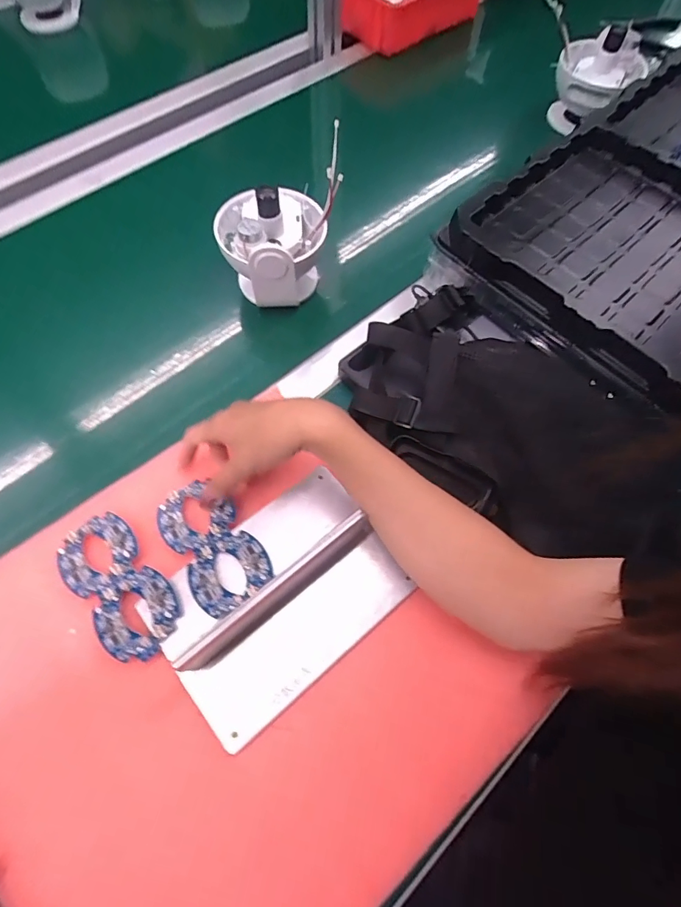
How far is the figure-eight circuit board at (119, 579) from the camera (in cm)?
38.5
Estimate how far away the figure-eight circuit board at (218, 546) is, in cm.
39.8
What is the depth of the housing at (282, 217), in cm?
50.3
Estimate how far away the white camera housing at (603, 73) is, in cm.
67.6
